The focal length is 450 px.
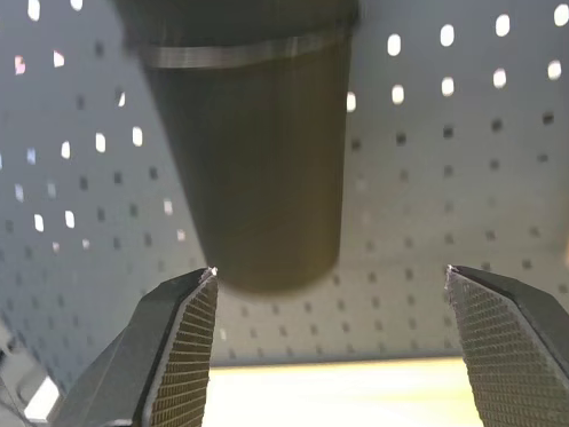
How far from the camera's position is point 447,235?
0.271m

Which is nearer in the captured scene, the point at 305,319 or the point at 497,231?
the point at 497,231

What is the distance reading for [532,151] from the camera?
23.3 cm

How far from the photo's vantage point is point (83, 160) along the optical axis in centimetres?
27.2

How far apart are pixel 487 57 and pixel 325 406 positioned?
0.811 ft

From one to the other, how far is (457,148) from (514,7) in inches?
2.74

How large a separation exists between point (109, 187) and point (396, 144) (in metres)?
0.173

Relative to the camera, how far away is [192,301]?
0.271ft

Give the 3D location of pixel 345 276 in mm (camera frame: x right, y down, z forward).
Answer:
(41, 43, 303)

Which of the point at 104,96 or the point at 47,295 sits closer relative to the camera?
the point at 104,96

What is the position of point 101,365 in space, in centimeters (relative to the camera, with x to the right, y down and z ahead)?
(-2.8, 2.3, 6.7)

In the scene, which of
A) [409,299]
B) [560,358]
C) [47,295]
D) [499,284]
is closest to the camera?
[560,358]

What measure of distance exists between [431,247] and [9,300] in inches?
13.38

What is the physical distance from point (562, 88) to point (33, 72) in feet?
0.877

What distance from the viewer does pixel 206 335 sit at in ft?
0.304

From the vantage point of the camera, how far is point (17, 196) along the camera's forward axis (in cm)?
30.0

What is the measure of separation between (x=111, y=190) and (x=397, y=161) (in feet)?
0.568

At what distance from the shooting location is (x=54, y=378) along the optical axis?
442 mm

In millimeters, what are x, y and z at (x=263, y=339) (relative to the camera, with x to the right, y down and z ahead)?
(-16, 99, 348)

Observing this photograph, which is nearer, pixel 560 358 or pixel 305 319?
pixel 560 358

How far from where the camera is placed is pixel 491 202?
0.830ft

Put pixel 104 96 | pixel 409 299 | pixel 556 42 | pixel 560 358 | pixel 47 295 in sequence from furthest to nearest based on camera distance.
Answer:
pixel 47 295
pixel 409 299
pixel 104 96
pixel 556 42
pixel 560 358

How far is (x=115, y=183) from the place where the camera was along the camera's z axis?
0.278 m
